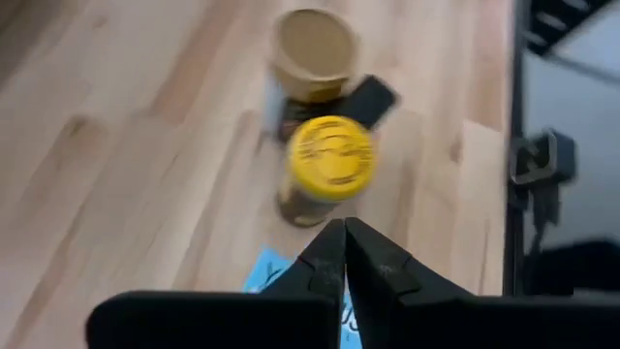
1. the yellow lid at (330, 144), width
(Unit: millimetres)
Approx. 48 millimetres
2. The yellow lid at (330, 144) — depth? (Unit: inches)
Approx. 6.9 inches
